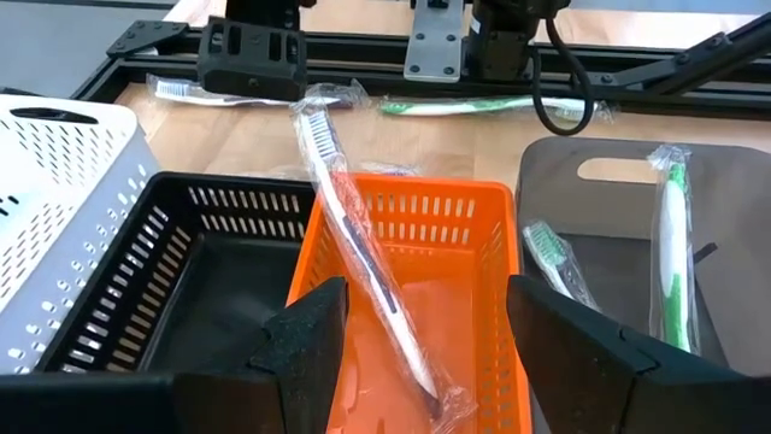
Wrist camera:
How far ahead, along the approach direction, is the orange bin at column 482, row 212 from the gripper fingers?
Answer: About 12.9 cm
how far left-right is the orange bin at column 482, row 212 relative to the hand
Answer: 4.6 cm right
